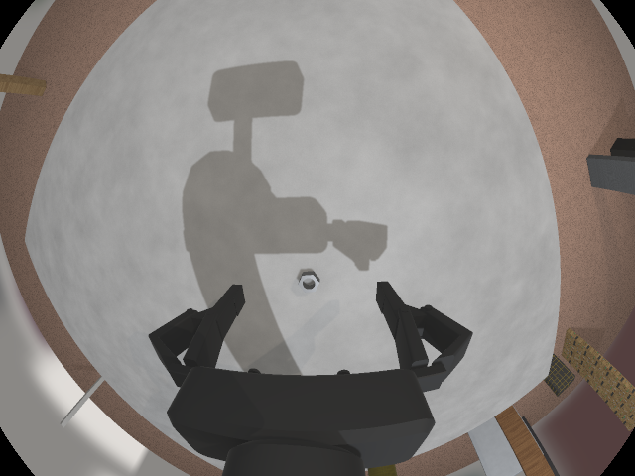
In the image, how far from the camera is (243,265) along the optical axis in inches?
7.83

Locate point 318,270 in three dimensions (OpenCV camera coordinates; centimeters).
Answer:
(0.1, 2.8, 19.8)

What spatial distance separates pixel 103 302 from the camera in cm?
22.6

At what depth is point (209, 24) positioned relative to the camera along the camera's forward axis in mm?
138

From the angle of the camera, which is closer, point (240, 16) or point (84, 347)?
point (240, 16)

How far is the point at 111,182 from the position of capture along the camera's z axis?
18.1 centimetres

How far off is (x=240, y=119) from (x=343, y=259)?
5.81 inches

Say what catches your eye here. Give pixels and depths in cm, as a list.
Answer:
- nut (305, 285): 19.8 cm

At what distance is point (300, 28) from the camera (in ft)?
0.467

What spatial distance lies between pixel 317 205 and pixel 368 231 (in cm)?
4.7

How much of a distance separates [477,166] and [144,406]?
682mm

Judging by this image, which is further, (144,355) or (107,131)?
(144,355)

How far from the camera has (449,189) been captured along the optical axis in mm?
176

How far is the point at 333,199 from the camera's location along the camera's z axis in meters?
0.182

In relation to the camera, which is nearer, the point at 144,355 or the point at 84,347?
the point at 144,355

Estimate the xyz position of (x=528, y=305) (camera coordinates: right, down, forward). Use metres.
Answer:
(0.280, 0.090, 0.205)

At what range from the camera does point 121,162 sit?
0.176 metres

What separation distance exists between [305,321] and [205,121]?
0.207 metres
